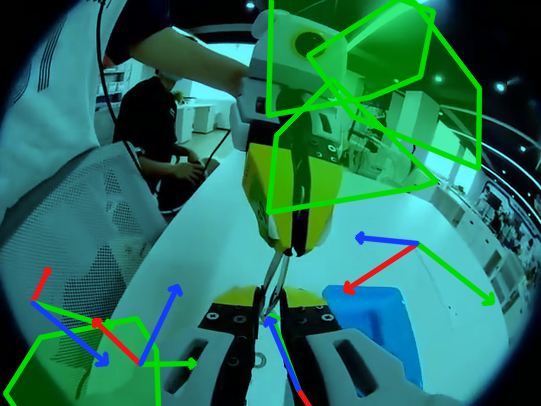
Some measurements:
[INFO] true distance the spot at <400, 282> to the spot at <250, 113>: 37.2 cm
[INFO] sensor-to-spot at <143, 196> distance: 22.9 cm
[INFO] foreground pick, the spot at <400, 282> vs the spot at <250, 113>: the spot at <250, 113>
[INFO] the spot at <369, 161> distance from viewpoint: 217.4 cm
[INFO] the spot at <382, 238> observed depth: 37.6 cm
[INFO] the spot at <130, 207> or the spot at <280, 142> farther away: the spot at <130, 207>
